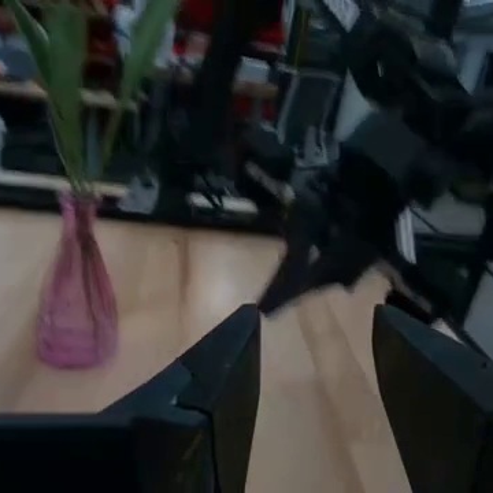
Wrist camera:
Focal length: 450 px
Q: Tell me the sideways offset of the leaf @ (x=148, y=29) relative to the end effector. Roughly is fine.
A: left by 10 centimeters
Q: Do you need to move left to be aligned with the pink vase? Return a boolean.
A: true
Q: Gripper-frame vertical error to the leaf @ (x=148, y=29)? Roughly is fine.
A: up by 9 centimeters
